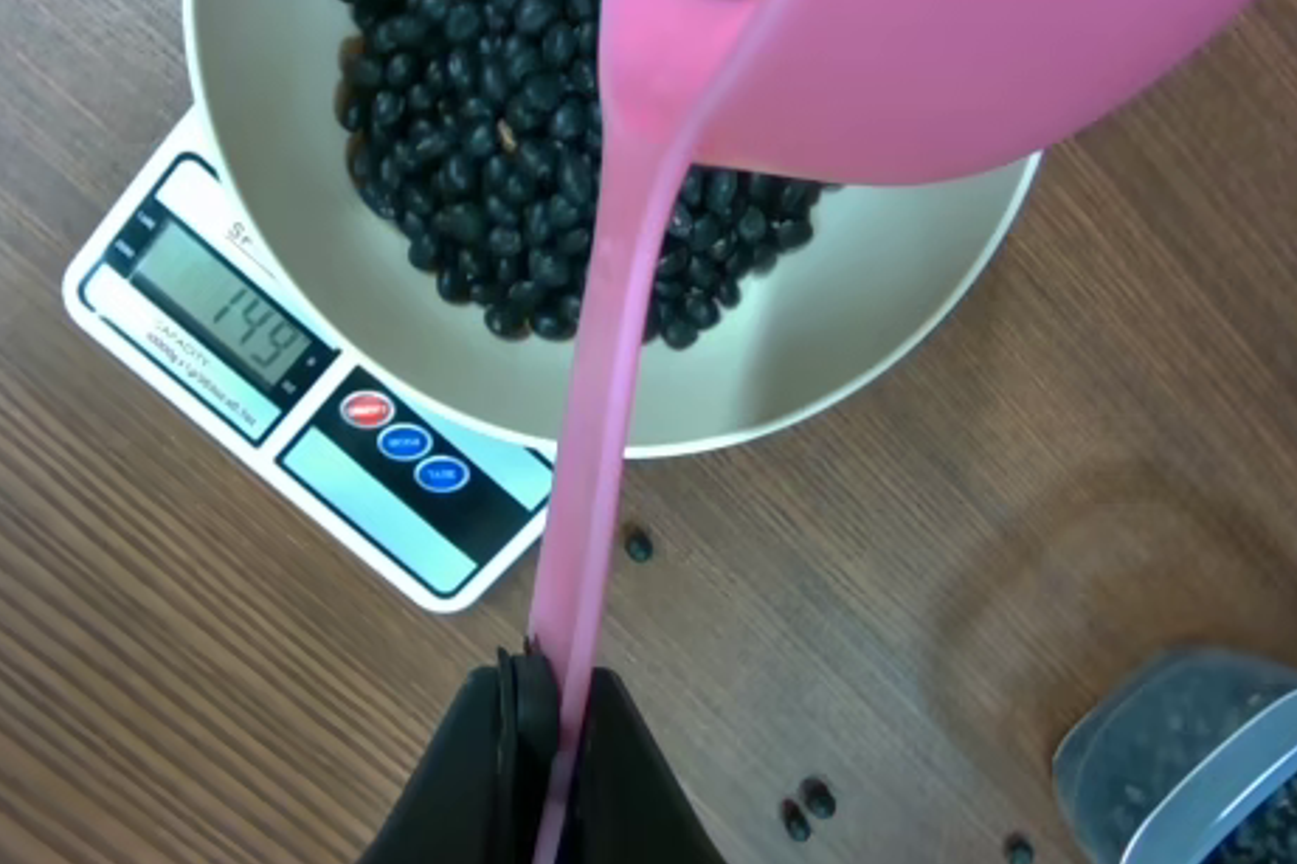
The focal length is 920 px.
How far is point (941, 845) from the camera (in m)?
0.321
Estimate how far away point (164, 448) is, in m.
0.283
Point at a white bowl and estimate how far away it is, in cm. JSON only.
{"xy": [853, 296], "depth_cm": 20.8}
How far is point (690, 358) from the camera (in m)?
0.225
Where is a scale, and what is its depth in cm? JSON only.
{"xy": [423, 491], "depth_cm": 27.0}
